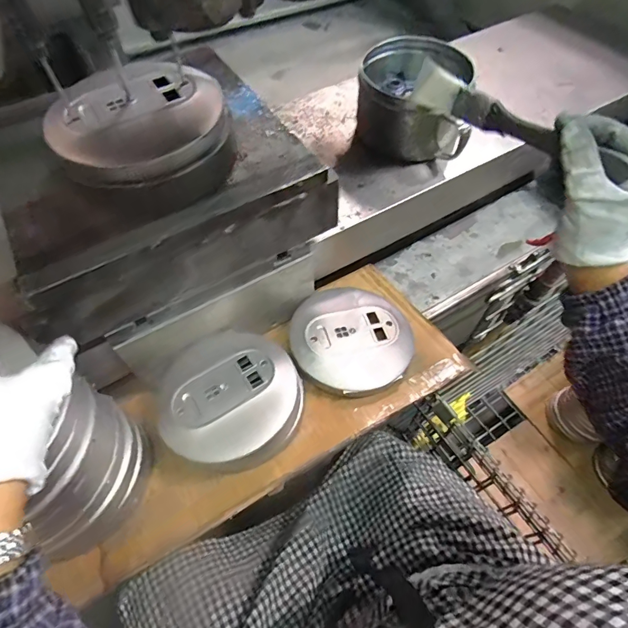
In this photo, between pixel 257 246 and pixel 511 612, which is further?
pixel 257 246

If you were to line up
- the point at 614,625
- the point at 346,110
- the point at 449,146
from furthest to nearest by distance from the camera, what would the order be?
the point at 346,110
the point at 449,146
the point at 614,625

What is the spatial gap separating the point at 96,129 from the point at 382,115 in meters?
0.329

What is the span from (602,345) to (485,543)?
299mm

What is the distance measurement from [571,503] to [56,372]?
1.080 m

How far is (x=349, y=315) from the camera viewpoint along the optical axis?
470 mm

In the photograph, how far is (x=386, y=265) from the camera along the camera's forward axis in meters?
0.593

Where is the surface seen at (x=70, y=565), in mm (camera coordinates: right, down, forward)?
(-206, 214, 354)

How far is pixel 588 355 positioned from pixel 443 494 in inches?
12.69

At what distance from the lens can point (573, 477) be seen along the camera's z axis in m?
0.975

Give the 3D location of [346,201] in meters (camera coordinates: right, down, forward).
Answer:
(0.038, -0.130, 0.482)

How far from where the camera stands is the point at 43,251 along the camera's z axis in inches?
12.29

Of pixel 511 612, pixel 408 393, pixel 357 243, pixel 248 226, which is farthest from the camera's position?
pixel 357 243

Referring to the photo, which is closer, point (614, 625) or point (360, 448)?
point (614, 625)

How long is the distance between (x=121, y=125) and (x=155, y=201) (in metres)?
0.059

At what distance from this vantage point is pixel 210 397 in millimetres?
392

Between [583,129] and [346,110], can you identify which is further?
[346,110]

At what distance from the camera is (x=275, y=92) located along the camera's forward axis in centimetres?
84.2

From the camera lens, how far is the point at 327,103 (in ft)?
1.983

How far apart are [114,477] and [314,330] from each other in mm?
231

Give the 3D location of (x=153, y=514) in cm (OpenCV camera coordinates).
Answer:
(-14.4, 18.0, 37.4)

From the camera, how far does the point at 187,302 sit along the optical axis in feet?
1.302

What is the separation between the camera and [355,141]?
54.5 centimetres
